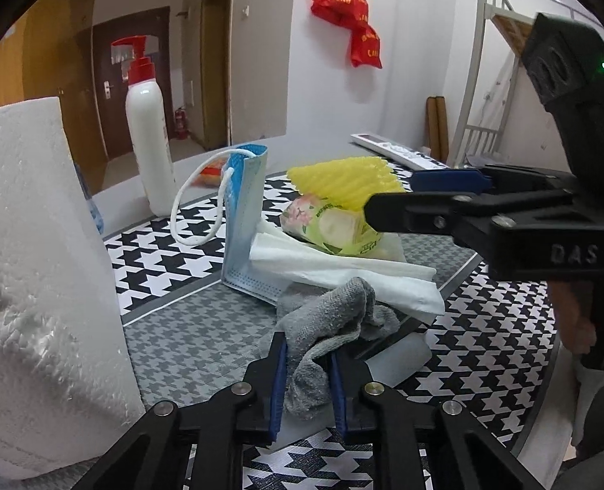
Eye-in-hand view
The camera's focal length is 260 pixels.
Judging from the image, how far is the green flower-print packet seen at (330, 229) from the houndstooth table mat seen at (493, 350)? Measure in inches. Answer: roughly 6.1 inches
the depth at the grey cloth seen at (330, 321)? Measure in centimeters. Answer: roughly 9.9 centimeters
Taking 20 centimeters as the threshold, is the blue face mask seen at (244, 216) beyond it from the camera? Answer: no
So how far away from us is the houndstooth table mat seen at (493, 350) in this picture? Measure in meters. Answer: roughly 0.140 meters
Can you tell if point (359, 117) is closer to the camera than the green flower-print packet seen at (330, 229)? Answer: no
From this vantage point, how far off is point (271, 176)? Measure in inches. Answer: roughly 12.6 inches
